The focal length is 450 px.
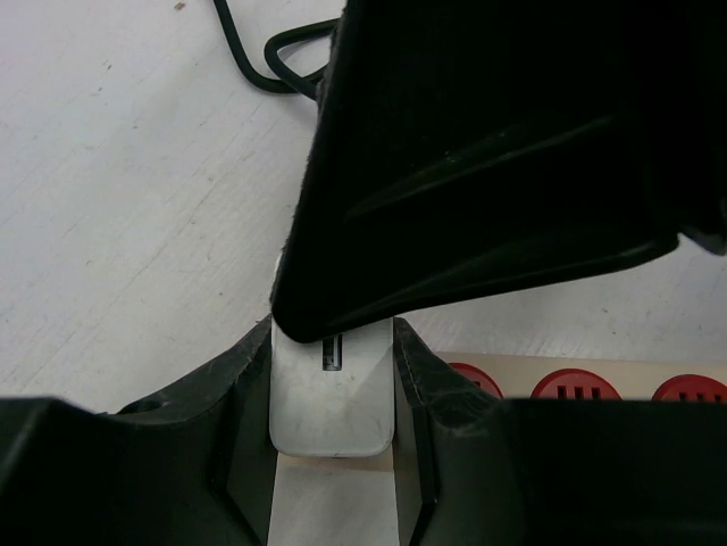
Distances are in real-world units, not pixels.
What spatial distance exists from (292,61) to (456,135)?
205mm

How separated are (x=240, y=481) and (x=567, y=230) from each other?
7.6cm

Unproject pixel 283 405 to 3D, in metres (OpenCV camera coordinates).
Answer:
(-0.018, 0.032, 0.111)

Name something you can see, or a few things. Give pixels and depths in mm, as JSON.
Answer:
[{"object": "power strip", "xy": [518, 370], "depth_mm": 199}, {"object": "white plug", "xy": [332, 398], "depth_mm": 111}]

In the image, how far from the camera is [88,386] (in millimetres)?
204

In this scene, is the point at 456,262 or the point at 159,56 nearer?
the point at 456,262

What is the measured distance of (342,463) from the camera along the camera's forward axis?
191 millimetres

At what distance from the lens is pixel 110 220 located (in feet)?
0.742

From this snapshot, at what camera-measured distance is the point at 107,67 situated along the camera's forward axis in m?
0.252

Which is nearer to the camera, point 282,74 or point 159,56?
point 282,74

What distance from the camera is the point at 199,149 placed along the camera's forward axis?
0.774 feet

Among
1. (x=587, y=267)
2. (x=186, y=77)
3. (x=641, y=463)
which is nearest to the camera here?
(x=641, y=463)

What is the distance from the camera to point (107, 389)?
20.3 cm

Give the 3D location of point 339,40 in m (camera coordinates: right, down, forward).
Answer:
(-0.002, -0.036, 0.068)

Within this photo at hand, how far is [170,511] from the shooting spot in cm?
6.0

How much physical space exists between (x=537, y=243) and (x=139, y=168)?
21.8 centimetres

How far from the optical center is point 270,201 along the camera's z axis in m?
0.226

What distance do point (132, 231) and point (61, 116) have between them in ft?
0.278
